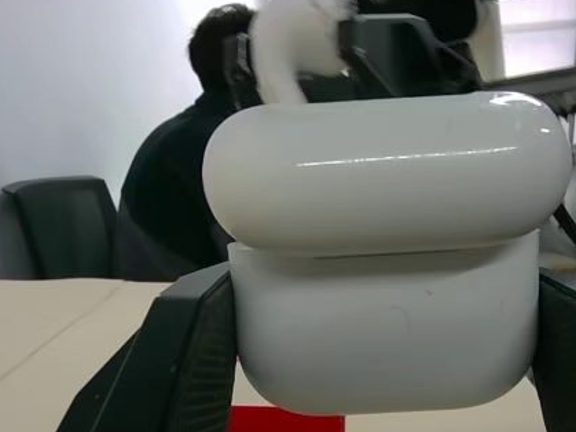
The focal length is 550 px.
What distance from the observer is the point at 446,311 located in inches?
3.12

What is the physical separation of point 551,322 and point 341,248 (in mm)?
35

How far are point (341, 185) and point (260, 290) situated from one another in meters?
0.02

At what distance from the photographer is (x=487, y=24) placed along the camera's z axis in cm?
17.4

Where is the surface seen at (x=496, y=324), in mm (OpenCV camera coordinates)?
(32, 16, 79)

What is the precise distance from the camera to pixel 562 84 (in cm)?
14.5

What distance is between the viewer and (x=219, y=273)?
0.09 meters

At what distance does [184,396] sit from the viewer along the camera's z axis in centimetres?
6.6

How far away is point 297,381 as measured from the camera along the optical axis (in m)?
0.09

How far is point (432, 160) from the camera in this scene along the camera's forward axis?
7.3cm

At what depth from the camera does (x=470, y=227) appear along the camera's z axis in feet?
0.24

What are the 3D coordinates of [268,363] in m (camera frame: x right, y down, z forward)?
(-0.003, 0.023, 0.085)

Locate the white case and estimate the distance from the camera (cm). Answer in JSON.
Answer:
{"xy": [382, 268], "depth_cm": 8.2}

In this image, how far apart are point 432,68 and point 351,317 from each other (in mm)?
85

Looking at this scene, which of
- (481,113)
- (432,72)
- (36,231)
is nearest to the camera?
(481,113)

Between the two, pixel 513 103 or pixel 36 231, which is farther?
pixel 36 231

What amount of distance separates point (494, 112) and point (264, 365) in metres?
0.05

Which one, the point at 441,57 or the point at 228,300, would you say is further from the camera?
the point at 441,57
